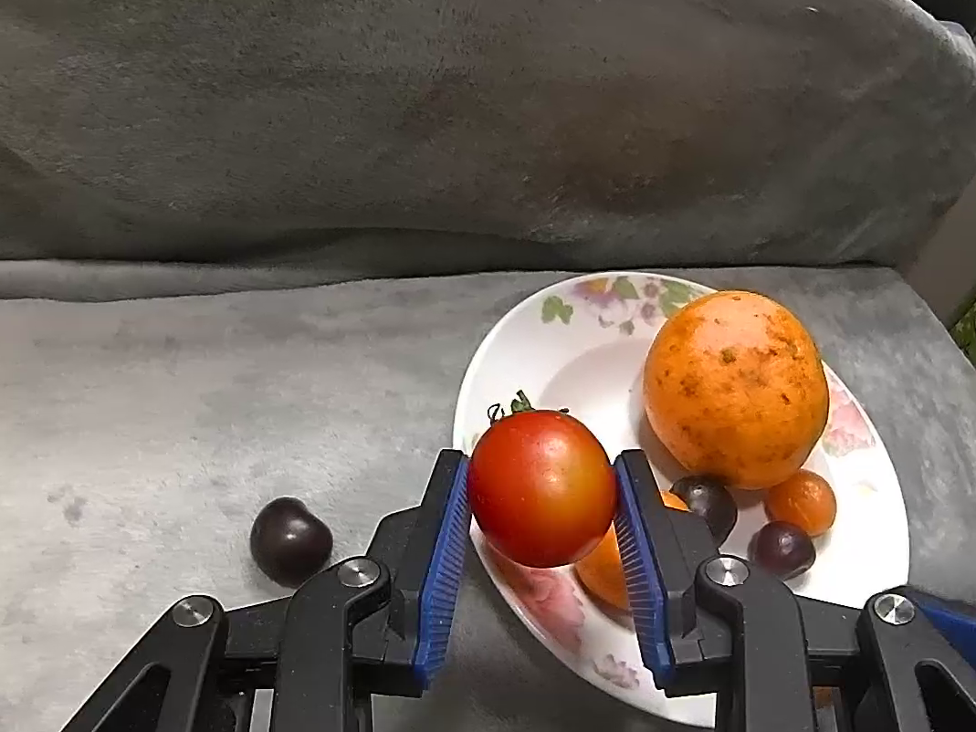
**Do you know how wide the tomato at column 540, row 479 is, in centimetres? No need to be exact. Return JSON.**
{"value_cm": 3}

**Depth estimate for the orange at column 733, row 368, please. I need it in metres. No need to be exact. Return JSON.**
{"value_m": 0.17}

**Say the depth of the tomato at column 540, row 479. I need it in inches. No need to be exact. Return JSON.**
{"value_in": 4}

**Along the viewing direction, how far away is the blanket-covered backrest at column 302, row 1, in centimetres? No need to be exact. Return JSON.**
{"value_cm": 13}

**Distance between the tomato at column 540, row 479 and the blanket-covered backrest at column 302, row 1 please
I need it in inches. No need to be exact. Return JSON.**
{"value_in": 6}

